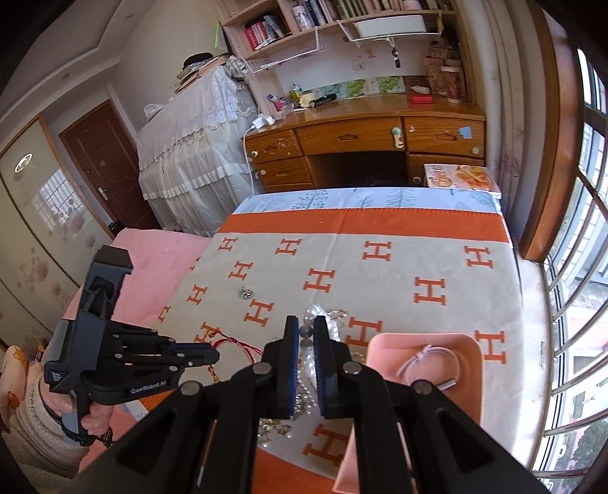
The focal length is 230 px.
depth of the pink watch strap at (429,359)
23.0 cm
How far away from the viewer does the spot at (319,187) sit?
121.2 cm
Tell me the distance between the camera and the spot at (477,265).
28.6 cm
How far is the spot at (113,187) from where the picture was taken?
222.6 cm
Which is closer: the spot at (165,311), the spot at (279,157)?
the spot at (165,311)
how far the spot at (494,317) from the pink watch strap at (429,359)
11.3 cm
